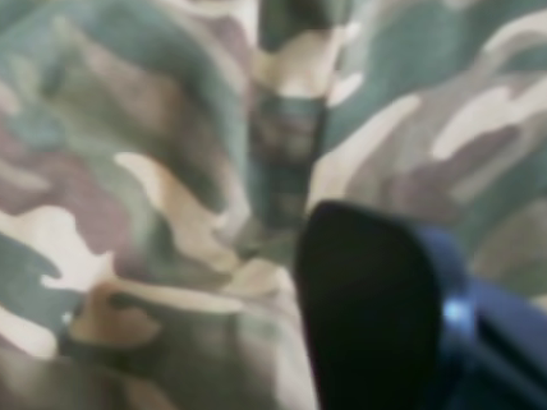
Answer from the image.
The range from the camera to the point at 235,3 is 209 millimeters.
The distance from the camera to the point at 371,397 is 85 millimeters.
The point at 119,206 is at a depth of 186 millimeters.
